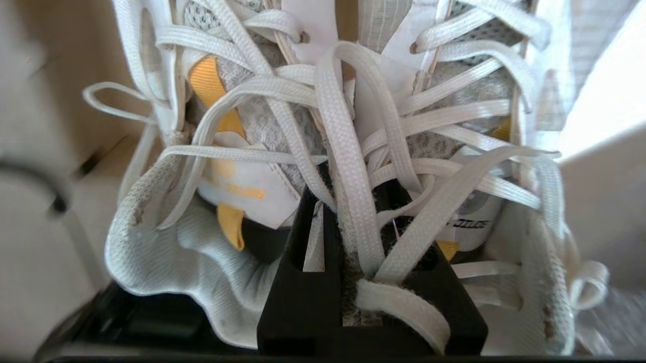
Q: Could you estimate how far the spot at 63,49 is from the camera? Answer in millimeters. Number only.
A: 323
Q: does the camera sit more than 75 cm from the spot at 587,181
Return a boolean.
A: False
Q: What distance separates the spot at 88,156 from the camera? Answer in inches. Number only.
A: 14.7
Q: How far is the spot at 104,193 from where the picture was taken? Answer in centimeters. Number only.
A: 39.7
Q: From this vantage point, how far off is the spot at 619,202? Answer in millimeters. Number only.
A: 506
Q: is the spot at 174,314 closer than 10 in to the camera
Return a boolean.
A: False
